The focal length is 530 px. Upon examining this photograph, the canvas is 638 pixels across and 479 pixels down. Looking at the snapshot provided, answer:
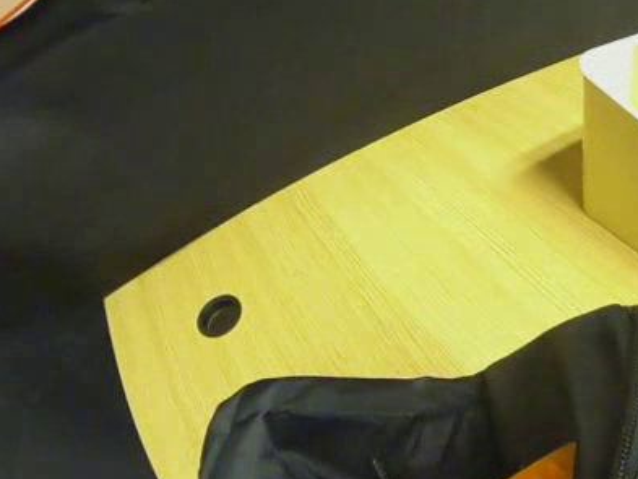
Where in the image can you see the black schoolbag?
[400, 468]

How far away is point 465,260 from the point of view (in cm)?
56.8

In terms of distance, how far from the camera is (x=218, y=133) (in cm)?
65.1

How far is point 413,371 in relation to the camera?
495 mm

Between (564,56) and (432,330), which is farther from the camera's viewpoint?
(564,56)

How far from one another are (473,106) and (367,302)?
0.414 meters

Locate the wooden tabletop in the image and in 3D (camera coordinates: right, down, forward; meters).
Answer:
(432, 224), at (0.140, -0.020, 0.626)

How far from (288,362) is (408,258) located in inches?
7.63

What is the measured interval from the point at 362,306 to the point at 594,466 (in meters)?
0.480

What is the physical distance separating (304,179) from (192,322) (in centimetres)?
27.7

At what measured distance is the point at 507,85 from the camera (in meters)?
0.778

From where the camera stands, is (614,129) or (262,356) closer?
(614,129)

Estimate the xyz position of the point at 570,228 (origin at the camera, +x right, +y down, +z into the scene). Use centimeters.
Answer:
(28.7, -1.6, 54.3)

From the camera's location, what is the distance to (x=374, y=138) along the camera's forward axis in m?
0.751

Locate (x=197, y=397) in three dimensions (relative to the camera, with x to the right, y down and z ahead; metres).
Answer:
(-0.161, 0.196, 0.585)

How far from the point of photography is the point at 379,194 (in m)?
0.700

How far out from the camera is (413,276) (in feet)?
1.902

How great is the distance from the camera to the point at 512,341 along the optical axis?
47.2cm
